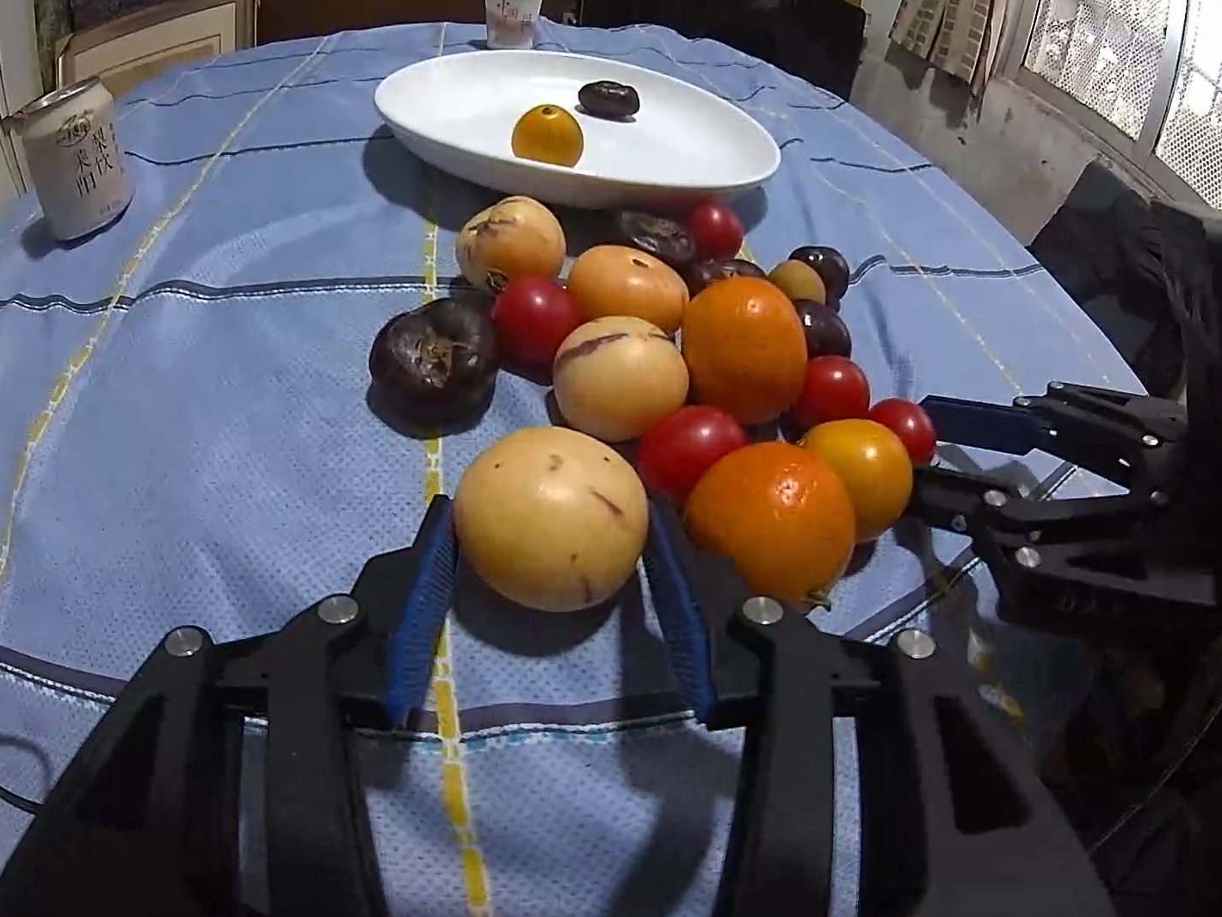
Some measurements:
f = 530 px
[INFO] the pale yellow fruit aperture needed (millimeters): 41
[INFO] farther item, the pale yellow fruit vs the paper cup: paper cup
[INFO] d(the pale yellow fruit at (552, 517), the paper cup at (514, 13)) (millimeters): 593
